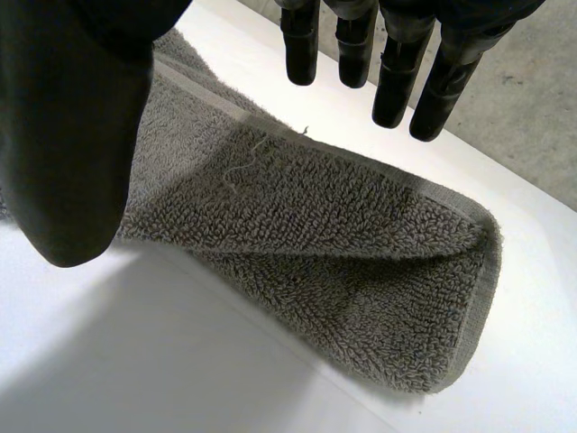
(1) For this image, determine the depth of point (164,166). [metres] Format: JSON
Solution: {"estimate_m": 0.161}
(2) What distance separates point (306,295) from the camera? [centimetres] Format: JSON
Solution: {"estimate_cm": 15.9}
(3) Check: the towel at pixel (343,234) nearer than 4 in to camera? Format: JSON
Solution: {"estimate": false}
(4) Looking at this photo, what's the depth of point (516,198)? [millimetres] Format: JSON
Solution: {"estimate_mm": 472}
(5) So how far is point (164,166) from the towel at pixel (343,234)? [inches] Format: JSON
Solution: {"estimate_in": 3.4}
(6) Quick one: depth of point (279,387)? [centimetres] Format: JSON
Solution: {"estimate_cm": 14.2}
